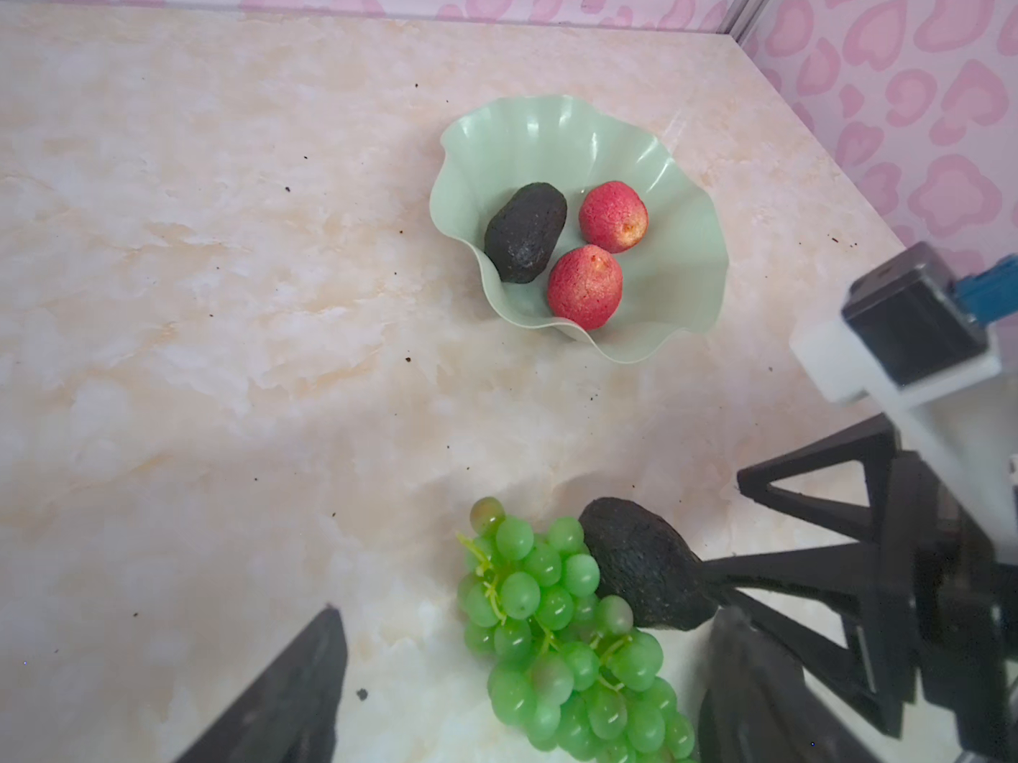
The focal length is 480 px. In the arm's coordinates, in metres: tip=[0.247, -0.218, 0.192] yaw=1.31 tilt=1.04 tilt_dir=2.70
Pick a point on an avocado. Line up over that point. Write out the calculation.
Avocado: at (529, 222)
Spot straight below the gripper: (413, 664)
Error right in the image: about 0.045 m
Error up in the image: about 0.250 m
Image right, in the arm's axes = (cos(yaw), sin(yaw)) = (cos(1.31), sin(1.31)) = (0.258, 0.966)
Image up, in the arm's axes = (-sin(yaw), cos(yaw)) = (-0.966, 0.258)
Move = error right * image right + error up * image up = 0.045 * (0.258, 0.966) + 0.250 * (-0.966, 0.258) = (-0.230, 0.108) m
New position = tip + move = (0.247, -0.218) + (-0.230, 0.108) = (0.017, -0.110) m
Length of the move = sqrt((-0.230)^2 + 0.108^2) = 0.254 m
Lined up to begin with (within 0.02 m)? 0.254 >= 0.02, so no
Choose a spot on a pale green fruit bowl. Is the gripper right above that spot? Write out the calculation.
Pale green fruit bowl: at (543, 138)
Spot straight below the gripper: (413, 664)
Error right in the image: about 0.058 m
Error up in the image: about 0.345 m
Image right, in the arm's axes = (cos(yaw), sin(yaw)) = (cos(1.31), sin(1.31)) = (0.258, 0.966)
Image up, in the arm's axes = (-sin(yaw), cos(yaw)) = (-0.966, 0.258)
Move = error right * image right + error up * image up = 0.058 * (0.258, 0.966) + 0.345 * (-0.966, 0.258) = (-0.318, 0.145) m
New position = tip + move = (0.247, -0.218) + (-0.318, 0.145) = (-0.071, -0.073) m
Length of the move = sqrt((-0.318)^2 + 0.145^2) = 0.349 m
Lined up (within 0.02 m)? 0.349 >= 0.02, so no
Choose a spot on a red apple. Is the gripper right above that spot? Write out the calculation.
Red apple: at (587, 276)
Spot straight below the gripper: (413, 664)
Error right in the image: about 0.086 m
Error up in the image: about 0.216 m
Image right, in the arm's axes = (cos(yaw), sin(yaw)) = (cos(1.31), sin(1.31)) = (0.258, 0.966)
Image up, in the arm's axes = (-sin(yaw), cos(yaw)) = (-0.966, 0.258)
Move = error right * image right + error up * image up = 0.086 * (0.258, 0.966) + 0.216 * (-0.966, 0.258) = (-0.186, 0.139) m
New position = tip + move = (0.247, -0.218) + (-0.186, 0.139) = (0.061, -0.079) m
Length of the move = sqrt((-0.186)^2 + 0.139^2) = 0.232 m
Lined up (within 0.02 m)? 0.232 >= 0.02, so no
